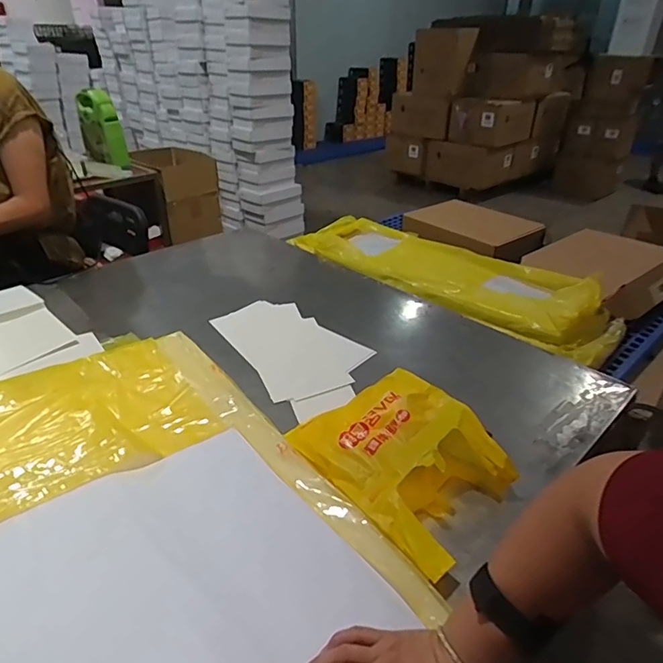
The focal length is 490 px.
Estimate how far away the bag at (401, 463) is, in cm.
65.4
